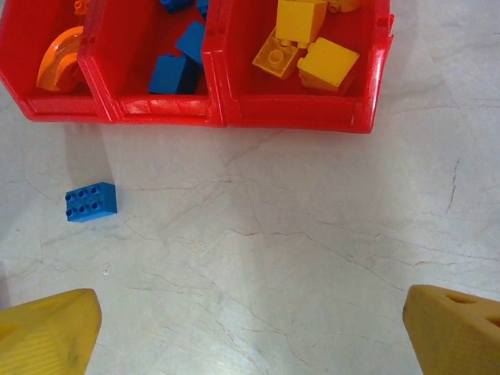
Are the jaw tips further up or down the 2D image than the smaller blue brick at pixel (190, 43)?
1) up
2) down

2) down

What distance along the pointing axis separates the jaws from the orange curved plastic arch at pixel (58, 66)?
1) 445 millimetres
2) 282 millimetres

2) 282 millimetres

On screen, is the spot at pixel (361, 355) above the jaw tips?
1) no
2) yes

1) no

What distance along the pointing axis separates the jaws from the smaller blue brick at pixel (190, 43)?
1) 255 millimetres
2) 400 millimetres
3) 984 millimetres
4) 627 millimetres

1) 255 millimetres

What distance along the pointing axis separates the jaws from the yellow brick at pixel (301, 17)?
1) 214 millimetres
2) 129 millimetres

1) 214 millimetres

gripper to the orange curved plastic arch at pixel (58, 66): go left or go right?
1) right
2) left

2) left

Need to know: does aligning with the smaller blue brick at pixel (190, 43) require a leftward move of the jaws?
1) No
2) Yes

2) Yes

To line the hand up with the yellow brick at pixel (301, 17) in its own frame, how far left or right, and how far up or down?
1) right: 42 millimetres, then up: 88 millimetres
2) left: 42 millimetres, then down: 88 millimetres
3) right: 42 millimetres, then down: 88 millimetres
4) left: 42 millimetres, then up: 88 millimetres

1) right: 42 millimetres, then up: 88 millimetres

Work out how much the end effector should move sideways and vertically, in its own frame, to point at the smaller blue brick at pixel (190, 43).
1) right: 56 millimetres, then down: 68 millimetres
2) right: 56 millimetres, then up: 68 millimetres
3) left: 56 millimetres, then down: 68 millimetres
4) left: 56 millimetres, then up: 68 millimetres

4) left: 56 millimetres, then up: 68 millimetres

